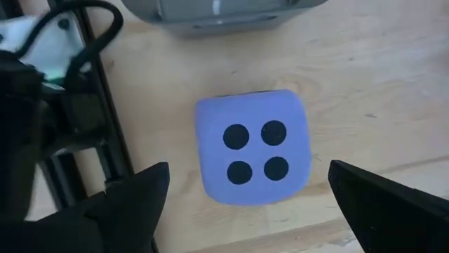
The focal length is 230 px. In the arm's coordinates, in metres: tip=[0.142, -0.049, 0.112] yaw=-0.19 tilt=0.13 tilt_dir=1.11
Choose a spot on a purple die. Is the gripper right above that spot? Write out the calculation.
Purple die: at (252, 148)
Where the gripper would land: (239, 142)
Gap right in the image ≈ 0.008 m
Gap up in the image ≈ -0.005 m
Image right, in the arm's axes = (cos(yaw), sin(yaw)) = (cos(-0.19), sin(-0.19)) = (0.982, -0.189)
Image up, in the arm's axes = (-sin(yaw), cos(yaw)) = (0.189, 0.982)
Move = gap right × image right + gap up × image up = 0.008 × (0.982, -0.189) + (-0.005) × (0.189, 0.982) = (0.007, -0.006) m
Goal = tip + move = (0.142, -0.049) + (0.007, -0.006) = (0.149, -0.055) m
Distance to move = √(0.007² + (-0.006)²) = 0.009 m
Lined up (within 0.02 m)? 0.009 < 0.02, so yes
